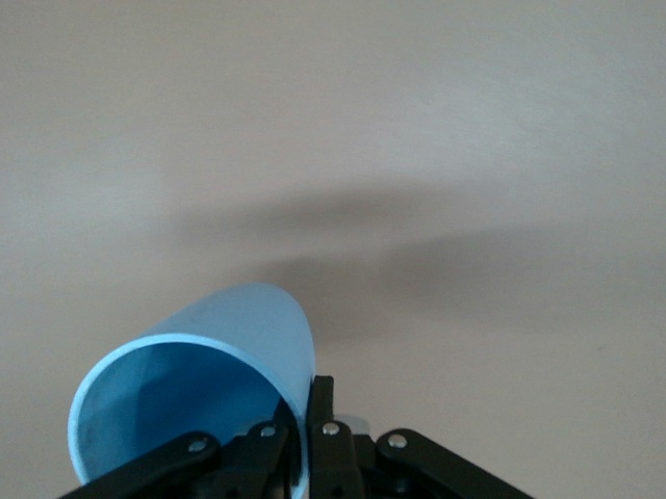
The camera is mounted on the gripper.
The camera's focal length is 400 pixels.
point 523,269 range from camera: 28.5 cm
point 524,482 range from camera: 32.0 cm
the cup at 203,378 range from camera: 19.4 cm
